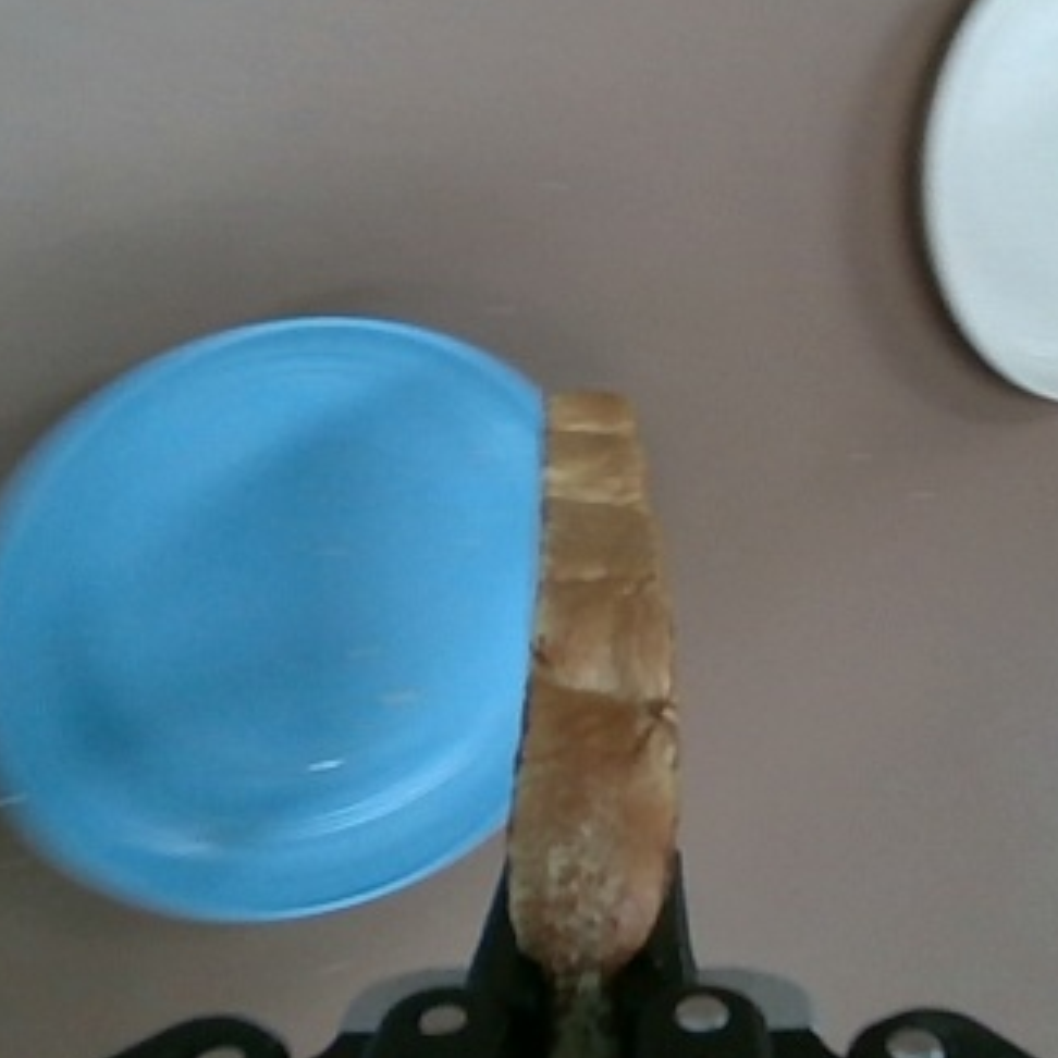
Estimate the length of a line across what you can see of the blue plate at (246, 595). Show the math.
Real size ≈ 19.0 cm
Edge pixels: (214, 919), (273, 324)
Size in pixels = √((273 - 214)² + (919 - 324)²) = 598 px
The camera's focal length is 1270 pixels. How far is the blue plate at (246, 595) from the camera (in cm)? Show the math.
Distance from the camera = focal length · real size / size in pixels = 1270 · 19.0 / 598 = 40.4 cm
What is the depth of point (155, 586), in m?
0.39
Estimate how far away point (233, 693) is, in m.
0.41
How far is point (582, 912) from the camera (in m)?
0.12
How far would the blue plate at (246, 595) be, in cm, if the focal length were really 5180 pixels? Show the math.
Distance from the camera = focal length · real size / size in pixels = 5180 · 19.0 / 598 = 164.6 cm
